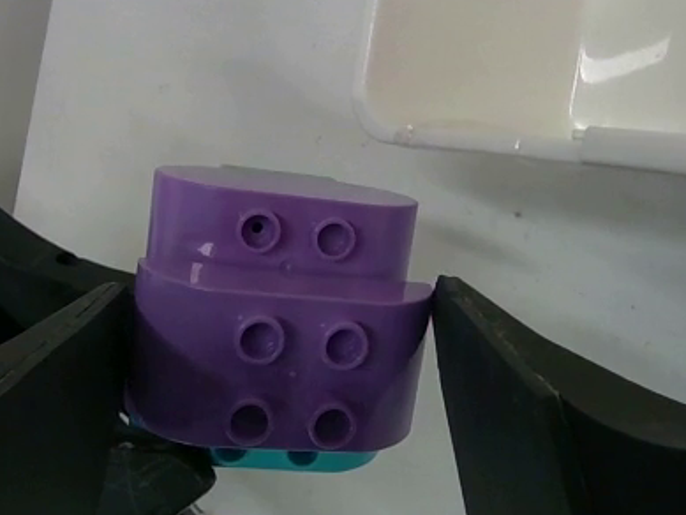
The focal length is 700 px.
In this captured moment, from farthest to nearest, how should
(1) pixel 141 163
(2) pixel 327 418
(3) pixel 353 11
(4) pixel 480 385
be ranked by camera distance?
(1) pixel 141 163
(3) pixel 353 11
(2) pixel 327 418
(4) pixel 480 385

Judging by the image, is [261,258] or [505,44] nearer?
[261,258]

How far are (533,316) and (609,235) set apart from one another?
39mm

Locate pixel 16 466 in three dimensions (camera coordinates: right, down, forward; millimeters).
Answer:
(-42, 27, 90)

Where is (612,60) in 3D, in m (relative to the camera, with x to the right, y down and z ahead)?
(0.088, -0.064, 0.227)

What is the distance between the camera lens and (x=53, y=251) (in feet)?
0.745

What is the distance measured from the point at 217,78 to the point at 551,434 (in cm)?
33.8

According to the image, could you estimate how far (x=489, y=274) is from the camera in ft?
0.857

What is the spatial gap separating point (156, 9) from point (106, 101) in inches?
3.19

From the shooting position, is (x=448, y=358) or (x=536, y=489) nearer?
(x=536, y=489)

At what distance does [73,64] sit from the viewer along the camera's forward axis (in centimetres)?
51.3

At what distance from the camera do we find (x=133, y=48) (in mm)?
448

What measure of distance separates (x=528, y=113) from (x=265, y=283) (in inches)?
5.29

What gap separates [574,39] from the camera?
0.763ft

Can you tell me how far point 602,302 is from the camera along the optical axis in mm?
232

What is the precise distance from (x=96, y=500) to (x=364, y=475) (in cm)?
19.6

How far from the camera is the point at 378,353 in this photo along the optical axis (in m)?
0.130

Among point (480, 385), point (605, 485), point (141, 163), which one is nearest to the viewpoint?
point (605, 485)

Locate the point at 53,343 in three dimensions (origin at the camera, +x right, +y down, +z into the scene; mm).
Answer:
(-44, 13, 106)

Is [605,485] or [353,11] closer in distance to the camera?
[605,485]

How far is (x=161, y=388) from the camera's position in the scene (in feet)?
0.421

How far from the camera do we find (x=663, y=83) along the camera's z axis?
0.709ft

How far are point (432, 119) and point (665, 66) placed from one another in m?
0.081
